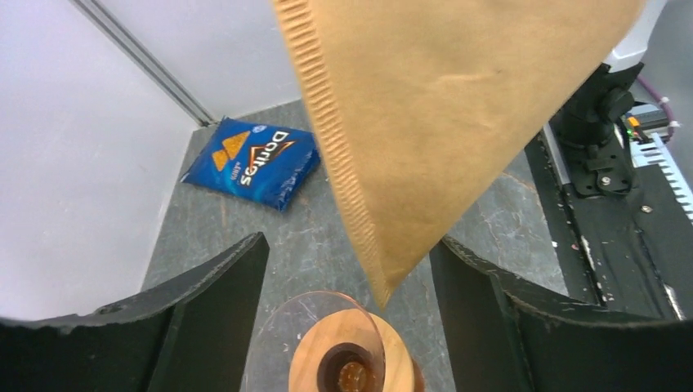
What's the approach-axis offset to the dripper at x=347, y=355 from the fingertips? 1.7 cm
